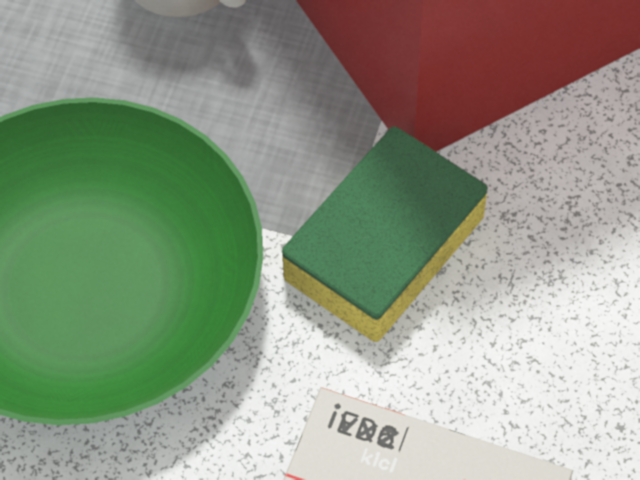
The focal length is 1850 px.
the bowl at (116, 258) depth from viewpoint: 99.0 cm
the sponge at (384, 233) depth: 96.3 cm
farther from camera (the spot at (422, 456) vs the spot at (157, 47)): the spot at (157, 47)
